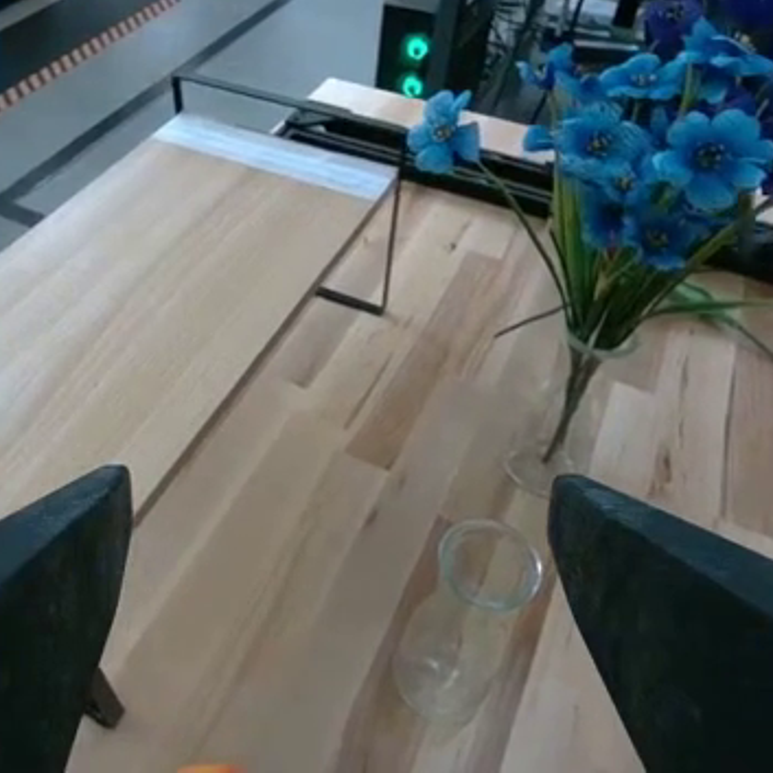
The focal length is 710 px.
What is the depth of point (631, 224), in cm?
31.3
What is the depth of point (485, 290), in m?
0.67
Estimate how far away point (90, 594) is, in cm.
8.9
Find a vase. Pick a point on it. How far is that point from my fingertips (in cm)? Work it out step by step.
Where the fingertips would meet: at (352, 509), depth: about 11.0 cm
Vase: at (454, 640), depth: about 44.6 cm
Forward = object depth - fingertip depth = 44.6 - 11.0 = 33.6 cm
Right of the fingertips: about 9.6 cm
Down from the fingertips: about 14.2 cm
Straight-line distance = sqrt(forward^2 + right^2 + down^2) = sqrt(33.6^2 + 9.6^2 + 14.2^2) = 37.7 cm
